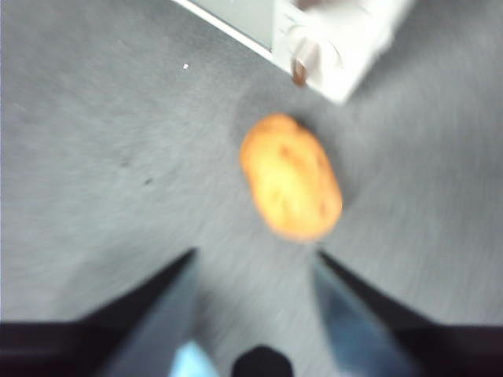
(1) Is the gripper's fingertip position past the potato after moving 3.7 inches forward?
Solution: nope
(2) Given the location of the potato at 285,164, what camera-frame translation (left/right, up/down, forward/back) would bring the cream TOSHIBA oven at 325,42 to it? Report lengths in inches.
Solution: left by 0.8 inches; down by 2.7 inches; forward by 1.4 inches
